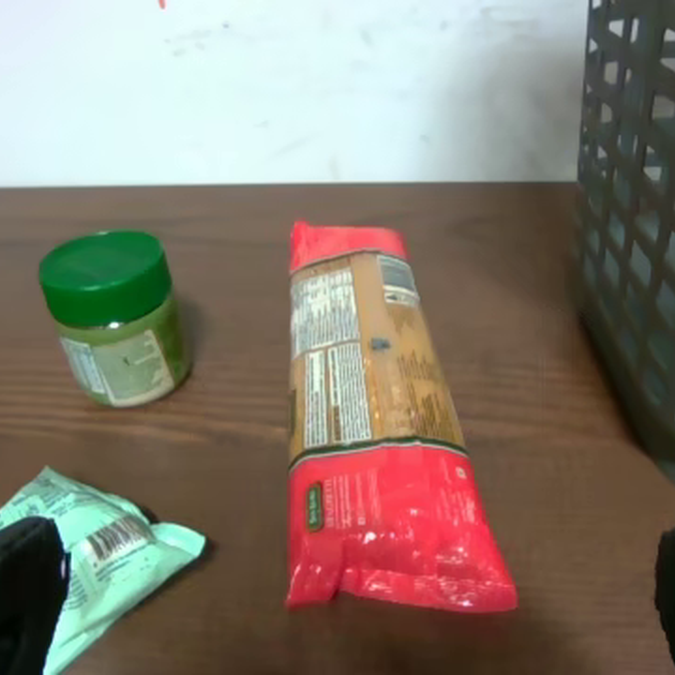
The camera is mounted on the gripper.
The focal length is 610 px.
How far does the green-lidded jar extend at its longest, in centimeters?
9.8 centimetres
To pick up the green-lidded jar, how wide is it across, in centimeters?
6.1 centimetres
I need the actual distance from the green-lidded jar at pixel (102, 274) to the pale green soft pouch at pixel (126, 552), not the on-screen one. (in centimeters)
14.6 centimetres
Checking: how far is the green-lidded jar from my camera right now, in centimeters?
31.6 centimetres
